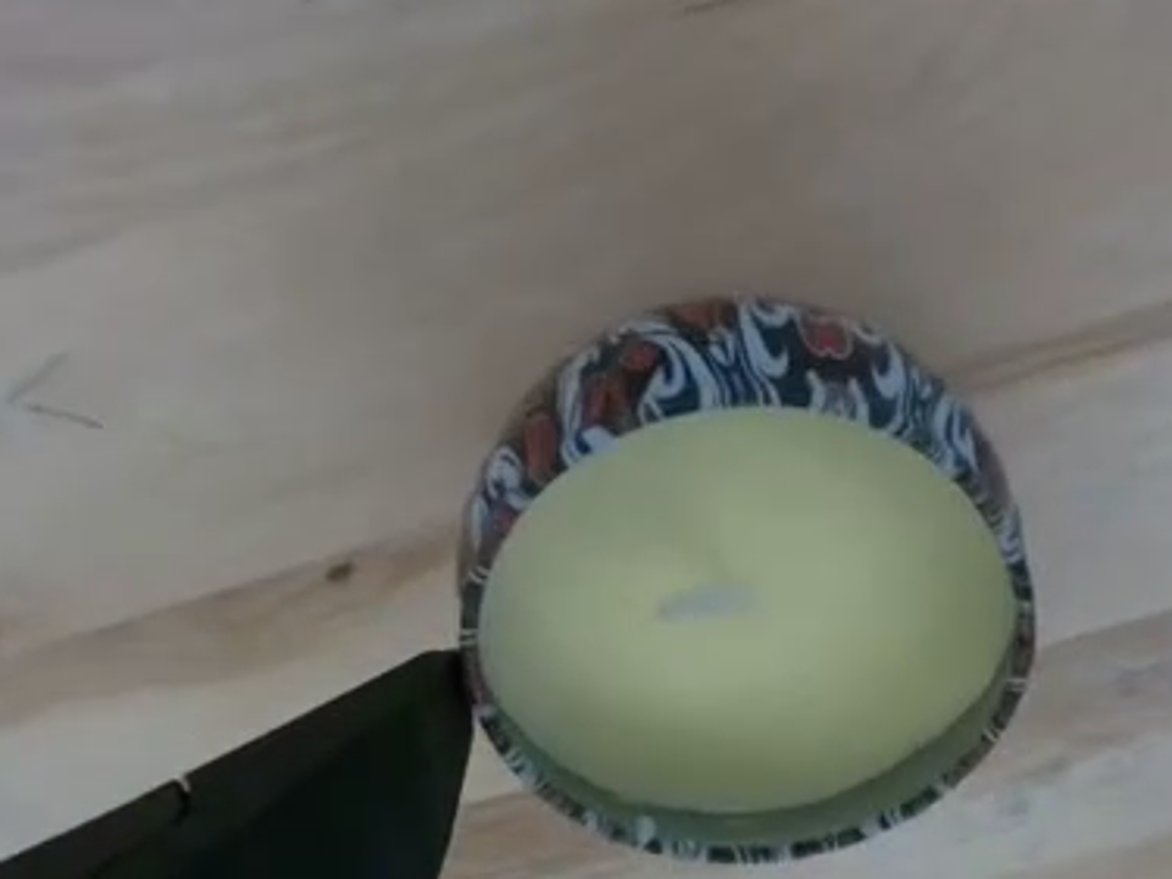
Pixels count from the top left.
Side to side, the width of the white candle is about 54mm.
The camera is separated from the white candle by 109mm.
